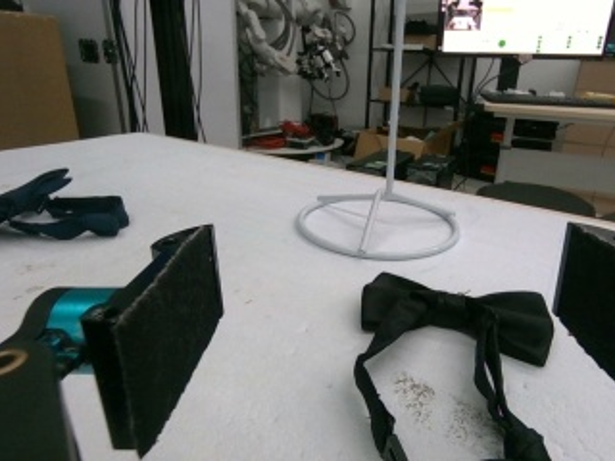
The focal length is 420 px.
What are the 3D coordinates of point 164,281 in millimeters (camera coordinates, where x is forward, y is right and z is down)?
(71, -24, 8)

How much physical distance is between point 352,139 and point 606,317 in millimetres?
3400

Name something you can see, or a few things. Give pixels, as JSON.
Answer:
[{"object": "white wire display stand", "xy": [379, 225]}]

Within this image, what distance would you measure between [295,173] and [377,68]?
3.239 m

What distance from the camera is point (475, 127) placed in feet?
8.846

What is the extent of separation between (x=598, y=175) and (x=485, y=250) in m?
1.737

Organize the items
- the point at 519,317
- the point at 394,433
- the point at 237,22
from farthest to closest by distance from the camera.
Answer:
the point at 237,22, the point at 519,317, the point at 394,433

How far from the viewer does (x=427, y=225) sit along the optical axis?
35.8 centimetres

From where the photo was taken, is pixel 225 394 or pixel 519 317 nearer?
pixel 225 394

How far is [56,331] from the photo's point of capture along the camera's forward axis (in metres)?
0.066

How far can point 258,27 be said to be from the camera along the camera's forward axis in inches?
108.31

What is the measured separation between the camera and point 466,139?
2.754 metres

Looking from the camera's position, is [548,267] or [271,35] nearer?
[548,267]

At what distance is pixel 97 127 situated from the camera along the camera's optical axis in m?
2.345

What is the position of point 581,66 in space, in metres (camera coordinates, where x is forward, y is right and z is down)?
(2.065, 1.442, -0.867)

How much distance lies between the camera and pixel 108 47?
82.66 inches

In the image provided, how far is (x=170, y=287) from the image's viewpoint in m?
0.073

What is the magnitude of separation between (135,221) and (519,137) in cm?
246.4
